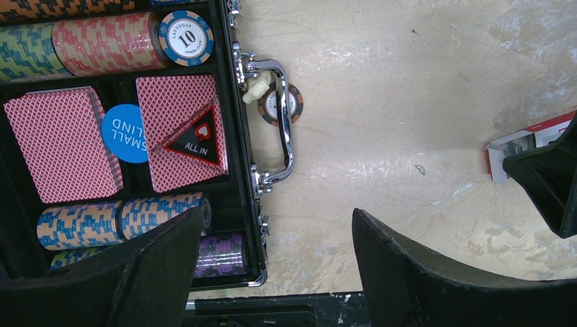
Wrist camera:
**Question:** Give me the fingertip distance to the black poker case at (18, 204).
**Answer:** 23.8 centimetres

